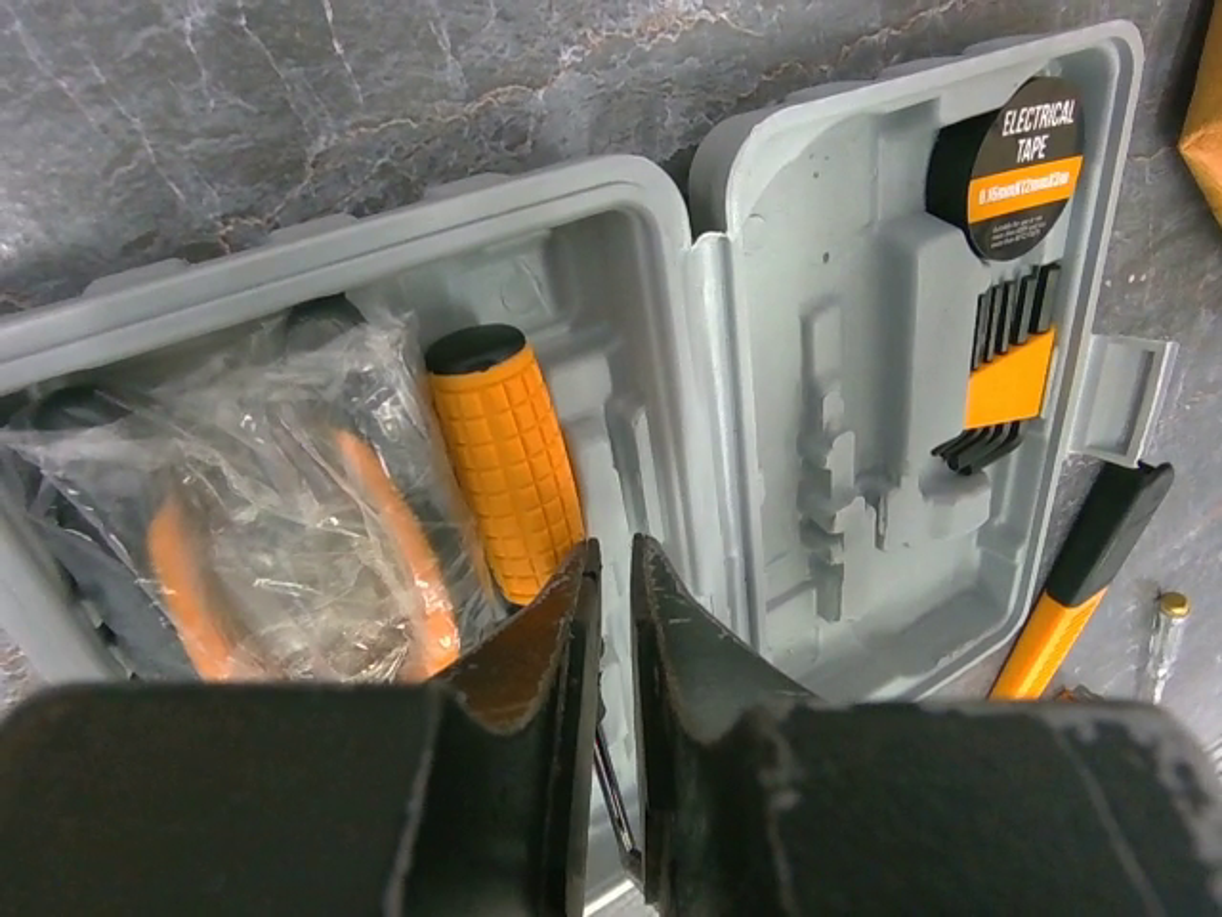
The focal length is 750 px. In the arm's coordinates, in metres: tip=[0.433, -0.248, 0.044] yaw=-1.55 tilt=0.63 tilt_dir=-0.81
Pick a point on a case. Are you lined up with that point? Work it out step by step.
Case: at (783, 467)
Spot straight below the gripper: (582, 528)
Gap right in the image ≈ 0.070 m
Gap up in the image ≈ -0.009 m, ignoring height (the point only appears above the landing spot because of the viewpoint)
Image right, in the arm's axes = (cos(yaw), sin(yaw)) = (cos(-1.55), sin(-1.55)) = (0.021, -1.000)
Image up, in the arm's axes = (-sin(yaw), cos(yaw)) = (1.000, 0.021)
Move = gap right × image right + gap up × image up = 0.070 × (0.021, -1.000) + (-0.009) × (1.000, 0.021) = (-0.008, -0.070) m
Target = tip + move = (0.433, -0.248) + (-0.008, -0.070) = (0.425, -0.318) m
Length of the move = √((-0.008)² + (-0.070)²) = 0.070 m
Lined up (within 0.02 m)? 0.070 ≥ 0.02, so no
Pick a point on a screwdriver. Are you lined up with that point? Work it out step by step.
Screwdriver: at (1127, 495)
Spot straight below the gripper: (582, 528)
Gap right in the image ≈ 0.244 m
Gap up in the image ≈ -0.059 m, ignoring height (the point only appears above the landing spot because of the viewpoint)
Image right, in the arm's axes = (cos(yaw), sin(yaw)) = (cos(-1.55), sin(-1.55)) = (0.021, -1.000)
Image up, in the arm's axes = (-sin(yaw), cos(yaw)) = (1.000, 0.021)
Move = gap right × image right + gap up × image up = 0.244 × (0.021, -1.000) + (-0.059) × (1.000, 0.021) = (-0.054, -0.245) m
Target = tip + move = (0.433, -0.248) + (-0.054, -0.245) = (0.379, -0.493) m
Length of the move = √((-0.054)² + (-0.245)²) = 0.251 m
Lined up (within 0.02 m)? 0.251 ≥ 0.02, so no
